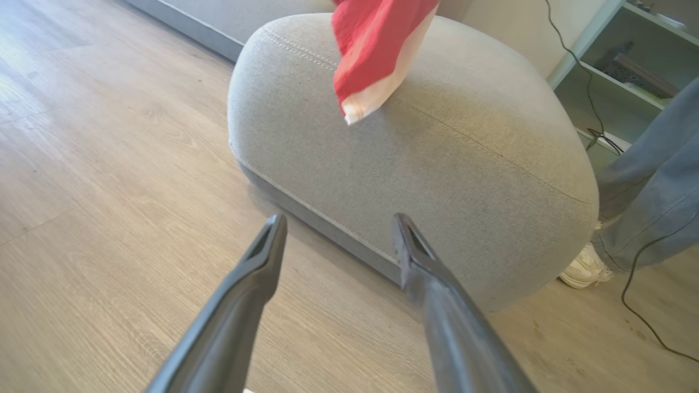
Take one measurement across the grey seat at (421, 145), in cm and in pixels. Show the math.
Actual size ≈ 51.7 cm
Edges: (252, 36), (581, 248)
Size in the image = √((581 − 252)² + (248 − 36)²) = 391 px
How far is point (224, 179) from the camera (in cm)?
59.4
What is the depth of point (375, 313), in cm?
48.5
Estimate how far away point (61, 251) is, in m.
0.40
